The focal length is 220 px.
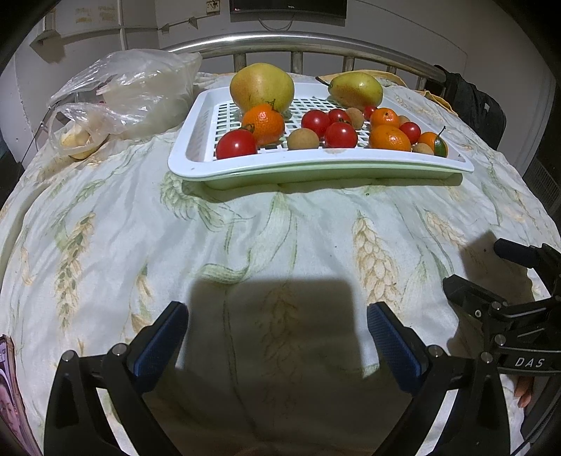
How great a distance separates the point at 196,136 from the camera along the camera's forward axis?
0.563 feet

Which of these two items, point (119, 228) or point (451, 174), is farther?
point (451, 174)

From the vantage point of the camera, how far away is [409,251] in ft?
0.416

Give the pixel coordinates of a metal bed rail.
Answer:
(298, 39)

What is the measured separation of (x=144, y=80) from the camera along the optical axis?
6.00 inches

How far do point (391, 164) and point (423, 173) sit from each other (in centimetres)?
6.1

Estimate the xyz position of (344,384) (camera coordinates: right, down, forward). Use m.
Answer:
(0.031, 0.066, 0.082)

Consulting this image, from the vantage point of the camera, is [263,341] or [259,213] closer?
[263,341]

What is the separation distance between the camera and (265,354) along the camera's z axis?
9.1cm

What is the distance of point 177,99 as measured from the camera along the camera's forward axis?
21.1cm

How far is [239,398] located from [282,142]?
20.0cm

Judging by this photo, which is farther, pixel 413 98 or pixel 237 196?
pixel 413 98

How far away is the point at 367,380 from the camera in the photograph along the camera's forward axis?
0.268 ft

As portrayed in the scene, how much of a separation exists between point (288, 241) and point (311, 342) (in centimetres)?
6.0

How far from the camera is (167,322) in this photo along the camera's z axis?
0.267 ft

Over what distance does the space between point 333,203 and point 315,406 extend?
0.419ft

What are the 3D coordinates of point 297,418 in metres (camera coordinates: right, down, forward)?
(0.009, 0.079, 0.072)

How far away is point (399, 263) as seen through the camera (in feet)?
0.397

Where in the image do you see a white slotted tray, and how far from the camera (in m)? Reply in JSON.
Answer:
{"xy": [196, 140], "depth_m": 0.168}

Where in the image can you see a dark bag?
[470, 105]
